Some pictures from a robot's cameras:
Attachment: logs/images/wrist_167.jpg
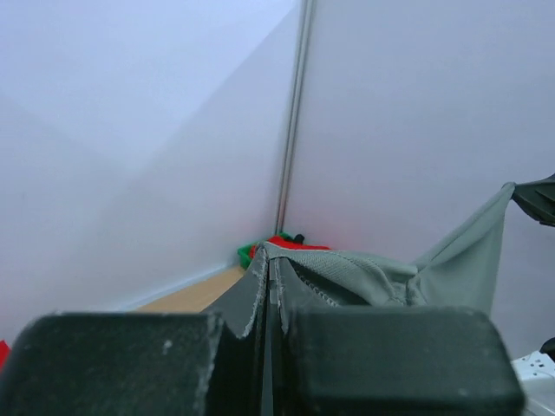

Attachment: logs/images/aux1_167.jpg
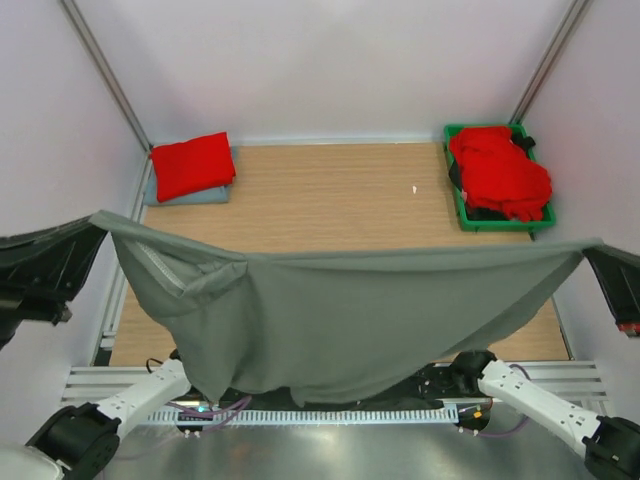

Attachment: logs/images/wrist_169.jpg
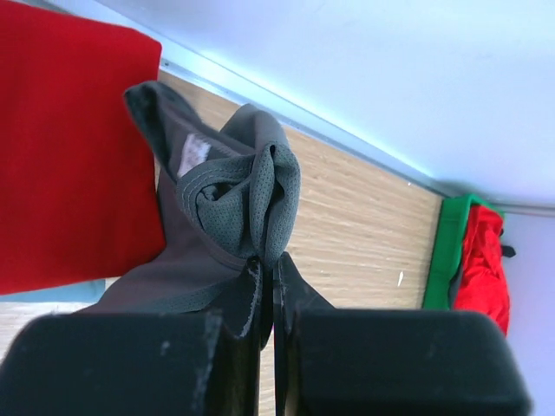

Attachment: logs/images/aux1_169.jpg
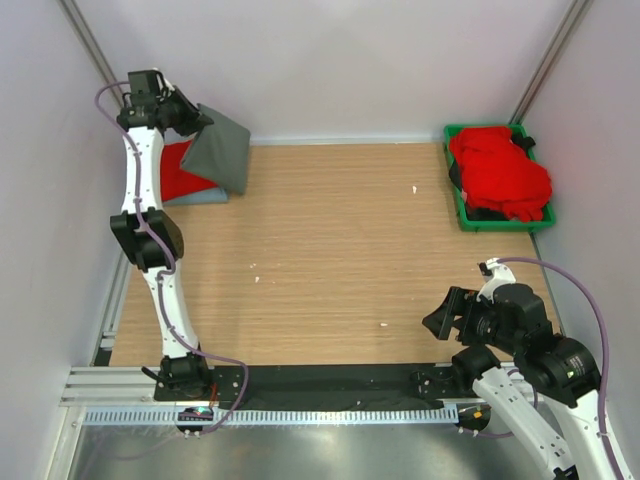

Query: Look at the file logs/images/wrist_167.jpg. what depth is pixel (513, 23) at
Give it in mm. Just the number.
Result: 708
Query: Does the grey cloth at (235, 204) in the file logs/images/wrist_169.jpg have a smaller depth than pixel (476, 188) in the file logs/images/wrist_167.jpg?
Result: yes
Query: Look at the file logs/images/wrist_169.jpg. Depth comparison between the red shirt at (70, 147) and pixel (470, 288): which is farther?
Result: pixel (470, 288)
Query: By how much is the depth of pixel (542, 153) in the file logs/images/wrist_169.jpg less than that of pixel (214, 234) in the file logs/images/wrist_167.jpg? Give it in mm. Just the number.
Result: 665
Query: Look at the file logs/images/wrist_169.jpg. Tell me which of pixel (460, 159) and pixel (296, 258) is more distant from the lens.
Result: pixel (460, 159)
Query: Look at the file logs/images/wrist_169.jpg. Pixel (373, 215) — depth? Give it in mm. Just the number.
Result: 598
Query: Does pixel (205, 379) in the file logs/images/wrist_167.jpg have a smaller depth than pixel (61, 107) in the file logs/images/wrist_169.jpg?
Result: yes
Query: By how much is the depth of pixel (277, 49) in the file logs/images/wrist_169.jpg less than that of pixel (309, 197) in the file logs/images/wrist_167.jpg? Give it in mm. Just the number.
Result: 910
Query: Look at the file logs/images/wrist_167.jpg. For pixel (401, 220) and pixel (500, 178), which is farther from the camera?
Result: pixel (401, 220)
